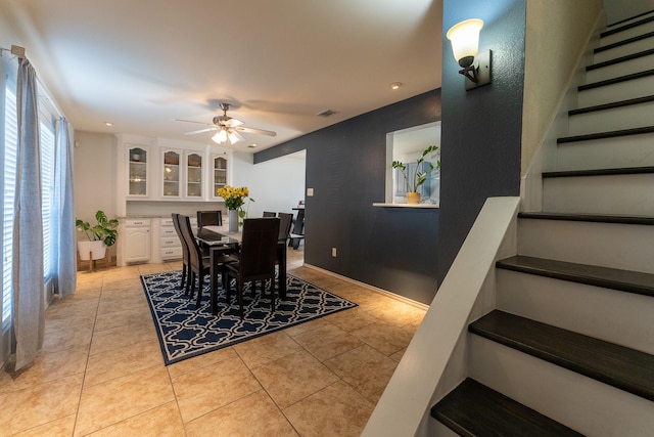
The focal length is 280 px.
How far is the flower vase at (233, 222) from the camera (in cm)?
362.5
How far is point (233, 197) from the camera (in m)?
3.44
